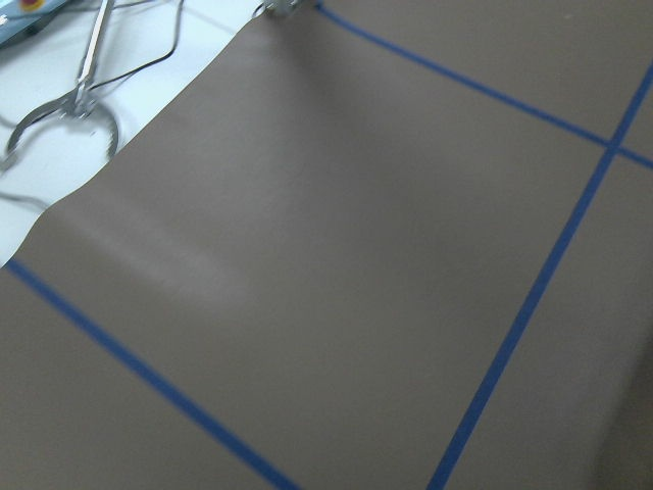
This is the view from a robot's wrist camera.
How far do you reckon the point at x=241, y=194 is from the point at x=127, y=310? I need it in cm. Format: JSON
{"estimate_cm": 14.2}
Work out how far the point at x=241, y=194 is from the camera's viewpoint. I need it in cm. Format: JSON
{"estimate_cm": 44.1}
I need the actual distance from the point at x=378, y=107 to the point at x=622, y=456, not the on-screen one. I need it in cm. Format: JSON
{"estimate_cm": 36.2}
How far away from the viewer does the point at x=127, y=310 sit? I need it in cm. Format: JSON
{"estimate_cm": 39.7}
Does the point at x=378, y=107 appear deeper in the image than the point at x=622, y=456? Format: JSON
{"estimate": true}
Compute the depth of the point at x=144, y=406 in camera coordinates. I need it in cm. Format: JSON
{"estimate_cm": 36.4}
